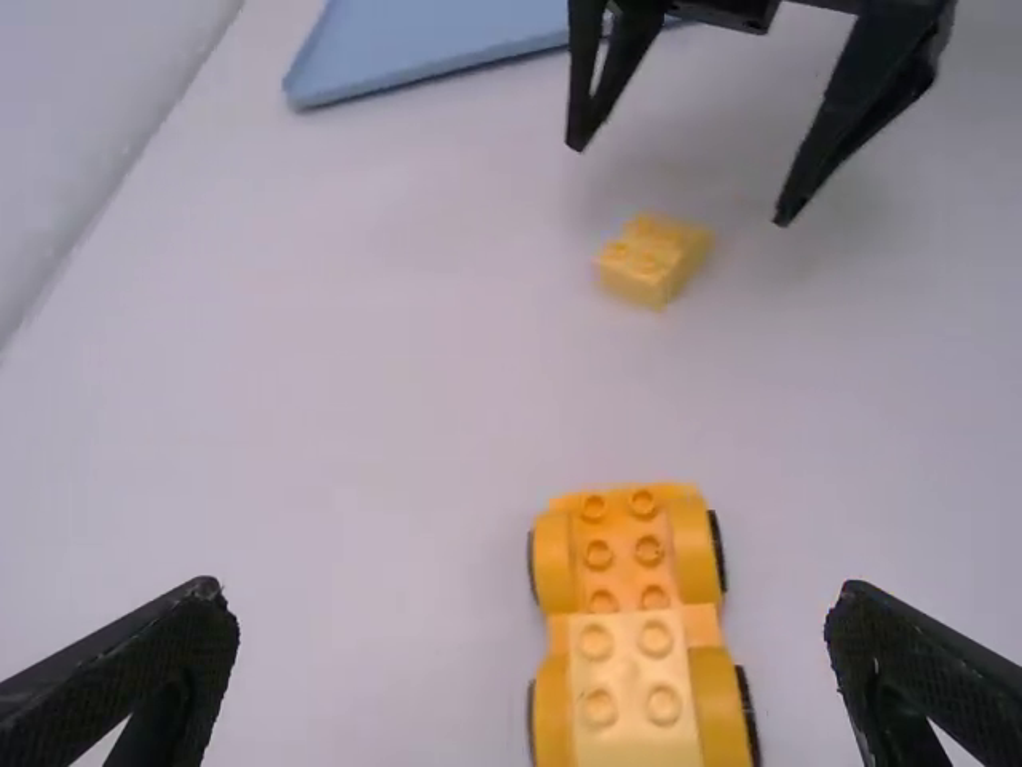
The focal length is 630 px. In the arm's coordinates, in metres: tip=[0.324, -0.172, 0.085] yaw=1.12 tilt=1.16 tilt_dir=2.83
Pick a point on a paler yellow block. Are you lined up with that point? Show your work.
Paler yellow block: pixel (631, 695)
Where the gripper would land if lowered vertically: (633, 722)
Error right in the picture ≈ 0.001 m
Error up in the picture ≈ 0.006 m
Picture right, in the arm's axes = (cos(yaw), sin(yaw)) = (cos(1.12), sin(1.12)) = (0.436, 0.900)
Picture up, in the arm's axes = (-sin(yaw), cos(yaw)) = (-0.900, 0.436)
Move = error right * picture right + error up * picture up = 0.001 * (0.436, 0.900) + 0.006 * (-0.900, 0.436) = (-0.005, 0.004) m
Target = tip + move = (0.324, -0.172) + (-0.005, 0.004) = (0.319, -0.168) m
Distance to move = sqrt((-0.005)^2 + 0.004^2) = 0.006 m
Lined up (within 0.02 m)? 0.006 < 0.02, so yes
